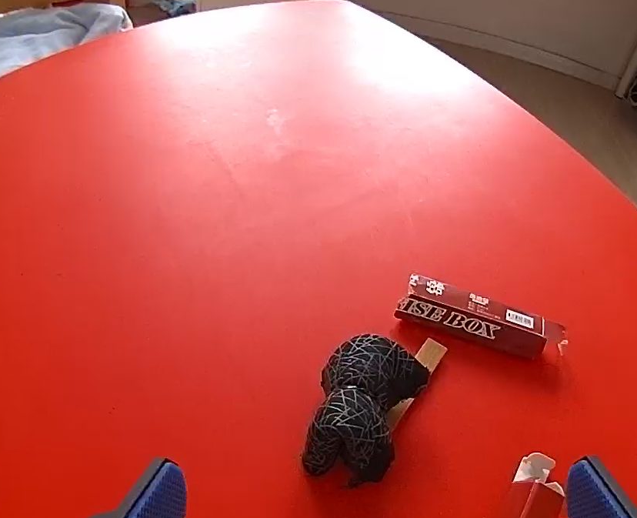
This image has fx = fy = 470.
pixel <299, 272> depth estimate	268 millimetres.
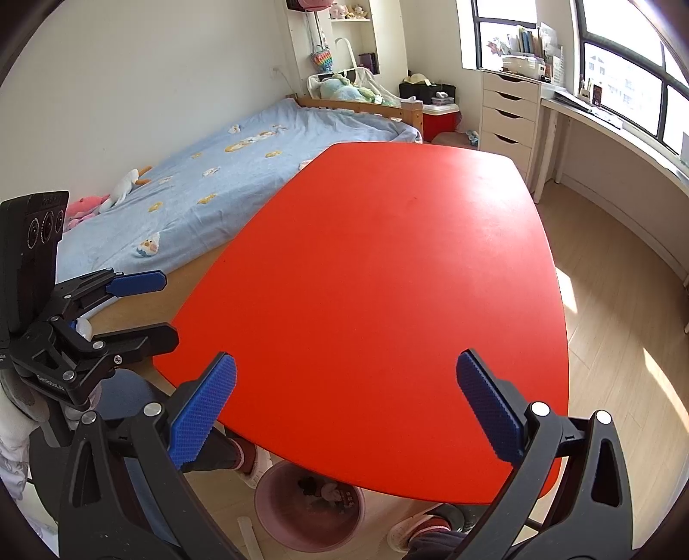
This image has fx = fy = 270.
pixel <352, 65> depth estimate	1441 millimetres.
